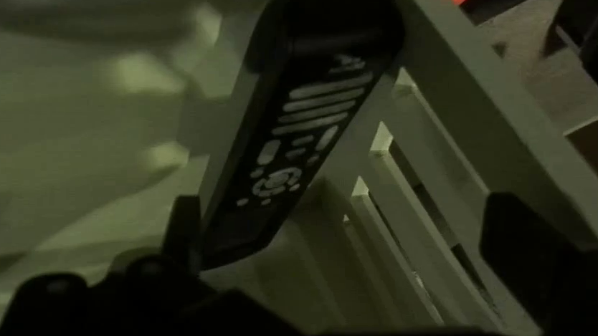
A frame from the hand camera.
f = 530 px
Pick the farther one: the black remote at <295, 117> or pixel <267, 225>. pixel <267, 225>
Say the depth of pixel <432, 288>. 27 centimeters
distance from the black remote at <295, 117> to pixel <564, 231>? 10 centimeters
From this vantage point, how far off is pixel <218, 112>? 23 centimeters
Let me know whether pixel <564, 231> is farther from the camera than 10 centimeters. yep
